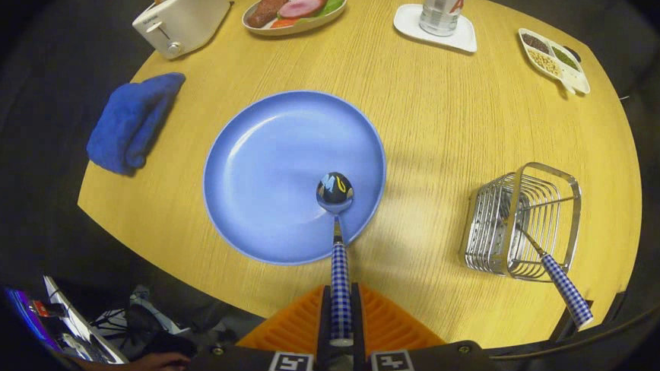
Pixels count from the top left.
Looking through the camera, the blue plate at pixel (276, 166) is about 28.0 cm away.
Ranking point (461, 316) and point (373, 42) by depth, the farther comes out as point (373, 42).
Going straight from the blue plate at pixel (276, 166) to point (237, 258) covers 13.1 cm.
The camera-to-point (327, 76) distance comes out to 31.6 cm.
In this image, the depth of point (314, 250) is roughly 23.7 cm.
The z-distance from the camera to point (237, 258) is 26.3 cm.
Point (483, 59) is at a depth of 29.5 cm.
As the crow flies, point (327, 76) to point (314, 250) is 26.0 cm.
